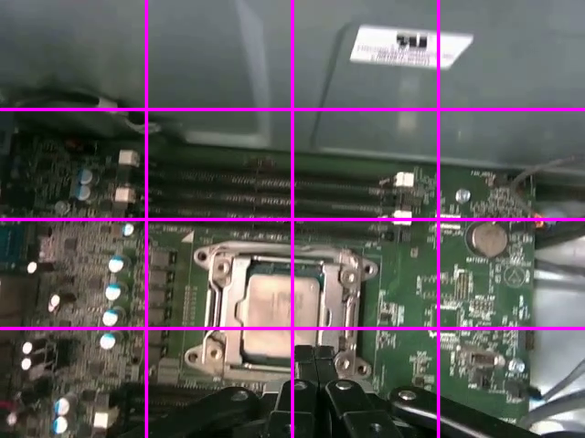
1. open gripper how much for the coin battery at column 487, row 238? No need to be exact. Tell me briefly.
Looks like 0.02 m.
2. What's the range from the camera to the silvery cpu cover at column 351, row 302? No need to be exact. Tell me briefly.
Estimated at 0.20 m.
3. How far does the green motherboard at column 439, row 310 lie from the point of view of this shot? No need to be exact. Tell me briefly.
It's 0.20 m away.
